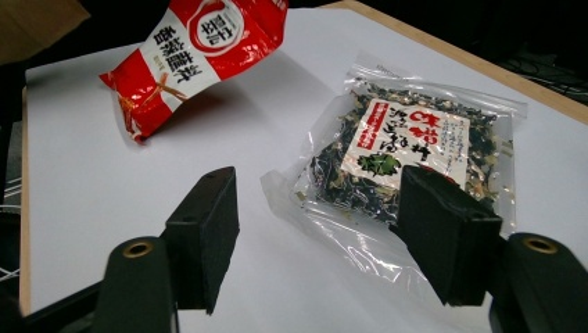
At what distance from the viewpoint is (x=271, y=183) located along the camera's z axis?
0.858ft

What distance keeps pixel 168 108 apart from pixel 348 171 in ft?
0.616

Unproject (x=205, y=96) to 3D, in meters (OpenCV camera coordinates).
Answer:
(-0.105, -0.084, 0.359)

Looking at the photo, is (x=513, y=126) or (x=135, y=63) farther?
(x=135, y=63)

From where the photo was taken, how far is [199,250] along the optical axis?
0.224 ft

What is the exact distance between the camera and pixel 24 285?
21.6 cm

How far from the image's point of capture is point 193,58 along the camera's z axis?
1.011 ft

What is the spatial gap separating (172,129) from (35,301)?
18.1cm

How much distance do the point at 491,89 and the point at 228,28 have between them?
315mm

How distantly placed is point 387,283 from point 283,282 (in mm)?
71

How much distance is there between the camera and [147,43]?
0.335m

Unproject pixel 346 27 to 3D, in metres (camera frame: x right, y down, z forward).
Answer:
(0.085, -0.226, 0.488)

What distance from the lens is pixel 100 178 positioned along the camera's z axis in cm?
27.4

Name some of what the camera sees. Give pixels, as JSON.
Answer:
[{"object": "clear seaweed bag", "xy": [409, 149]}]

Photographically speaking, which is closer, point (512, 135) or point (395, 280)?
point (395, 280)

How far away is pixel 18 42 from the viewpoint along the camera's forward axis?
33.6 cm

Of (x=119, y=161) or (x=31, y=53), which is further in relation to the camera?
(x=31, y=53)

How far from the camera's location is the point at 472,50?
143.6cm
